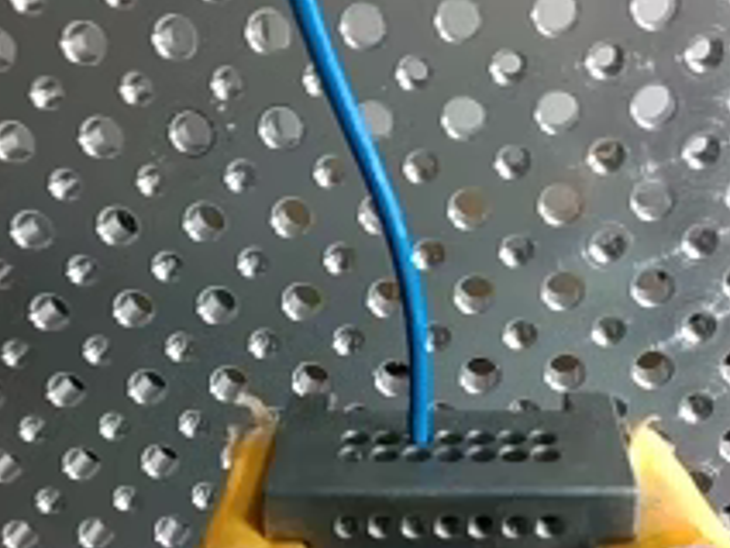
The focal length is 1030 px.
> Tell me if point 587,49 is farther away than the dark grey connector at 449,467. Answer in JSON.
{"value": true}
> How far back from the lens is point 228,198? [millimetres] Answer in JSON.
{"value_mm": 235}
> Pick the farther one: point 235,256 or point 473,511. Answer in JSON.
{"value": "point 235,256"}
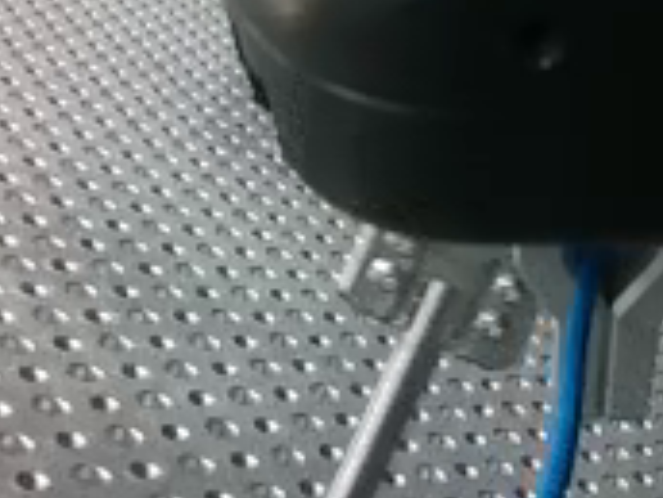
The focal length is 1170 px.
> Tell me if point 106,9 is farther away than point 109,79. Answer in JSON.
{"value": true}
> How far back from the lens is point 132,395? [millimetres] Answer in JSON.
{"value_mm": 333}
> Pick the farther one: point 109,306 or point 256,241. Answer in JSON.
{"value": "point 256,241"}
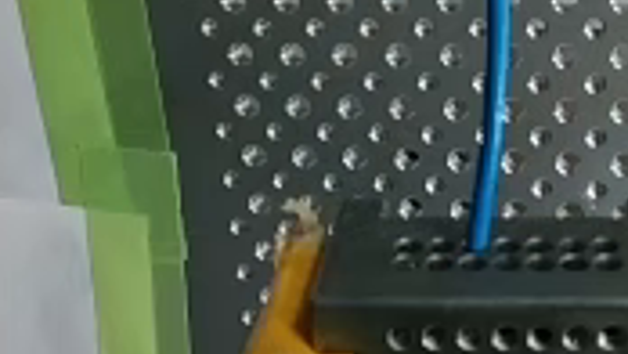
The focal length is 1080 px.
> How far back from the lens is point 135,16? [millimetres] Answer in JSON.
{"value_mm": 414}
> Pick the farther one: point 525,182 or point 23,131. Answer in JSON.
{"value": "point 23,131"}
